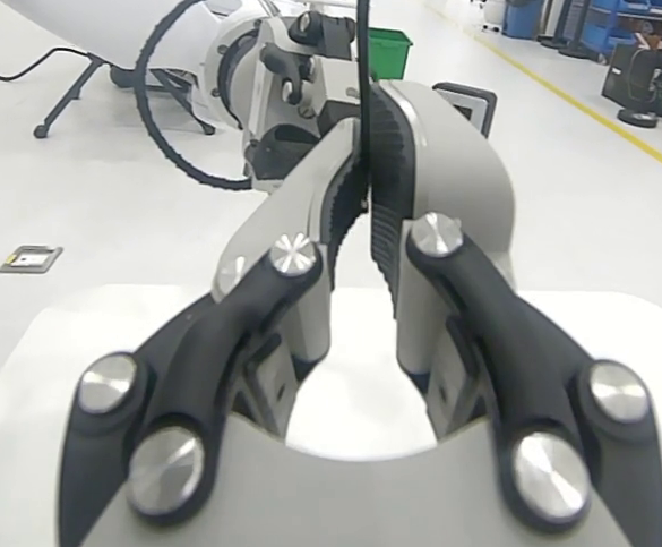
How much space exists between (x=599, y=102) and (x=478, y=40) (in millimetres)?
1510

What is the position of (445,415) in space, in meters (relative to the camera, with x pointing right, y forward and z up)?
(0.019, 0.091, -0.021)

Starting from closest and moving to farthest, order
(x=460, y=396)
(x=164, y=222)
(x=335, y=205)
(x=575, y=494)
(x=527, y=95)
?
(x=575, y=494) → (x=460, y=396) → (x=335, y=205) → (x=164, y=222) → (x=527, y=95)

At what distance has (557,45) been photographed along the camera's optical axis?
172.40 inches

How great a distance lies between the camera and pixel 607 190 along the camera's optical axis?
88.84 inches

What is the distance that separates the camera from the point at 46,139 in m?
2.104

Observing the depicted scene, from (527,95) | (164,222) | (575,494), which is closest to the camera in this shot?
(575,494)

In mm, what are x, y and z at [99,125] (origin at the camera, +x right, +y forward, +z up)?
(-1057, 2260, 681)

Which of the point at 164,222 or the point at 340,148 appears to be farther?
the point at 164,222

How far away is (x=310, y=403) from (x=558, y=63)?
4.621 meters

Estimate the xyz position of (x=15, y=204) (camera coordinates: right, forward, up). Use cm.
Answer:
(-104.8, 175.2, 25.0)

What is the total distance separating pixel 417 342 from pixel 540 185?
2.368 m

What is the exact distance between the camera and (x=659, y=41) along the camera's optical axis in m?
3.348

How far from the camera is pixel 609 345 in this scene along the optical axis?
1.630 feet

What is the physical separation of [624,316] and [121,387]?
0.563 m

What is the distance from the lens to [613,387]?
0.235 feet

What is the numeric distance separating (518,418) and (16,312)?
5.178 ft

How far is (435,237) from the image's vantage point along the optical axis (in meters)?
0.088

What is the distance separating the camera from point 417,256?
3.42 inches

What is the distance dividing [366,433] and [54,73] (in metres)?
3.005

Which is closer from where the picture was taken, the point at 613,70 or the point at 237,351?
the point at 237,351

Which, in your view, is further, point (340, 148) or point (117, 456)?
point (340, 148)

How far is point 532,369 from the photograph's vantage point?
0.073 metres
